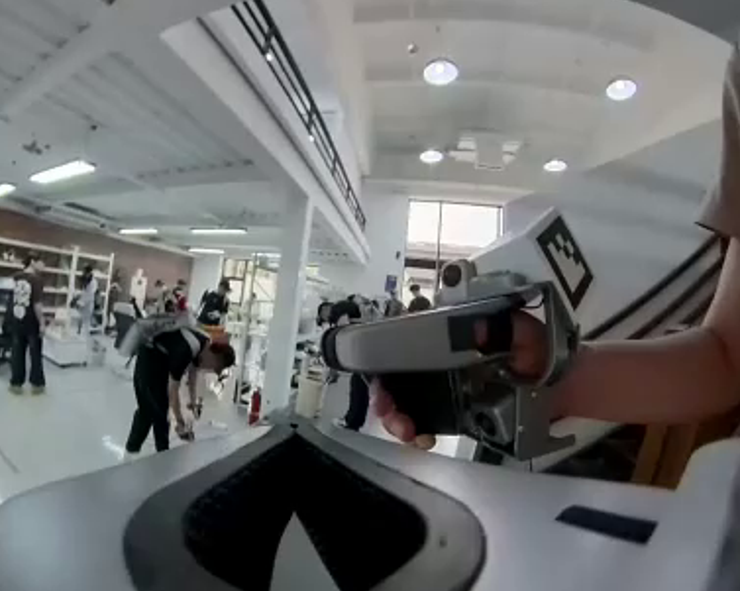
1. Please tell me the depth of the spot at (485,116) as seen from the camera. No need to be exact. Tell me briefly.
Somewhere near 6.2 m.
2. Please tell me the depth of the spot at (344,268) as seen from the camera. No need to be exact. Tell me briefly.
Somewhere near 8.1 m.
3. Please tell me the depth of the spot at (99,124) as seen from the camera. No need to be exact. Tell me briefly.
Somewhere near 1.7 m.
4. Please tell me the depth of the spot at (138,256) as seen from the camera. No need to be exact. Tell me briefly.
Somewhere near 5.0 m.
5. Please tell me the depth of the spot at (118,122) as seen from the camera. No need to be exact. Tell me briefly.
Somewhere near 1.8 m.
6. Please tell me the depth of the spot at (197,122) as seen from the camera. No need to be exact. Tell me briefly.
Somewhere near 2.0 m.
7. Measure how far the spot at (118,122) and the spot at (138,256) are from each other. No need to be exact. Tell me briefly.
I get 4.4 m.
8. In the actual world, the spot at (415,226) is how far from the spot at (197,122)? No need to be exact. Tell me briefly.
~7.0 m
